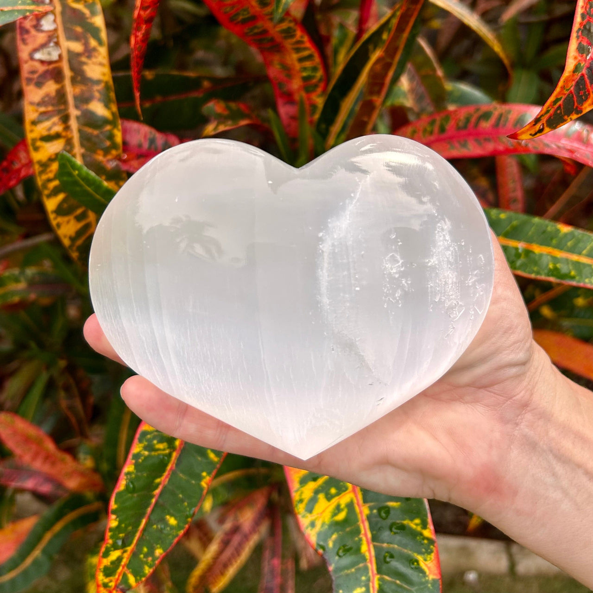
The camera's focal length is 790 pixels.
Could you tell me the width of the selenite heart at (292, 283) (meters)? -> That'd be about 0.127 meters.
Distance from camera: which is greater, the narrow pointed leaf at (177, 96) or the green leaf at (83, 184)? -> The farther one is the narrow pointed leaf.
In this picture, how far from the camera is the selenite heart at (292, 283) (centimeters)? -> The depth is 24.3 centimeters.
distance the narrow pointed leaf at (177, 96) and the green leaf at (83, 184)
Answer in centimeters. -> ~9.5 centimeters
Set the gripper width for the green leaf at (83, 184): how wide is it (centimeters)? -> Around 1.2 centimeters across.
